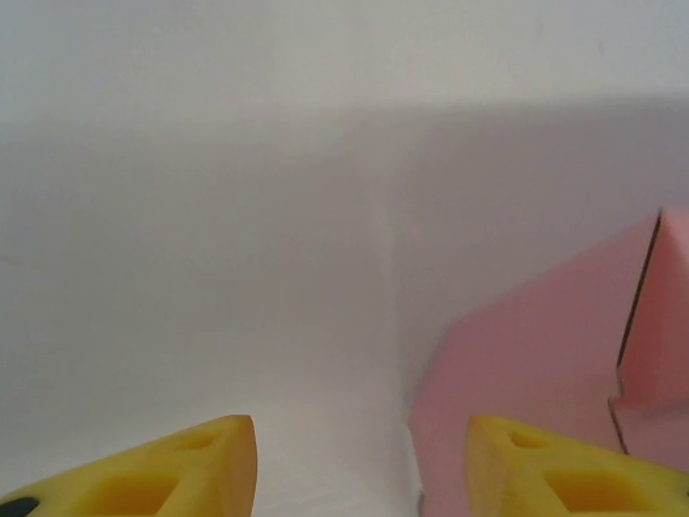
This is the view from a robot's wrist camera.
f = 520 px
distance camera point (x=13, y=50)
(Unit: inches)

7

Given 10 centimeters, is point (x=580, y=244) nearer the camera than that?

No.

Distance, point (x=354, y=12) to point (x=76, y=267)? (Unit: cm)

15

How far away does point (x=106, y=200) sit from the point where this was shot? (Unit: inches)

7

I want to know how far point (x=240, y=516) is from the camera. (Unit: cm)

8

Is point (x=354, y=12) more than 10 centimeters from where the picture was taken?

Yes.

